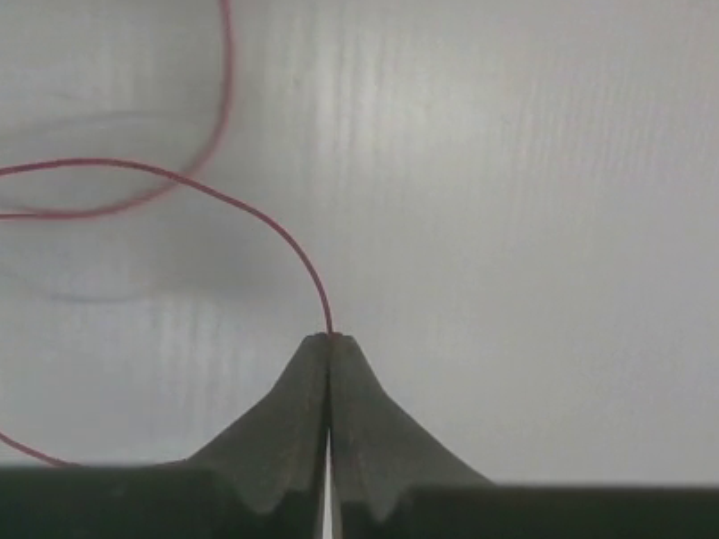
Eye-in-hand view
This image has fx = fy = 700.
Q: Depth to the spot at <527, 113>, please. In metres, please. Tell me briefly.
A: Seen from the camera, the spot at <527, 113> lies at a depth of 0.204 metres.
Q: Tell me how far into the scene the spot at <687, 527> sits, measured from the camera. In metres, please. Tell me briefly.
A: The spot at <687, 527> lies at roughly 0.034 metres from the camera.
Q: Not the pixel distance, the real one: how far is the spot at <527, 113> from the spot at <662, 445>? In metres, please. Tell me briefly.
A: The distance of the spot at <527, 113> from the spot at <662, 445> is about 0.133 metres.
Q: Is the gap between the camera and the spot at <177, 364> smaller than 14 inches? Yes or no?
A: yes
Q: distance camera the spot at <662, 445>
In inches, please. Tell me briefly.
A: The camera sees the spot at <662, 445> at a depth of 10.0 inches.
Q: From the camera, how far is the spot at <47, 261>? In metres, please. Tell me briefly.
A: Looking through the camera, the spot at <47, 261> is about 0.188 metres away.
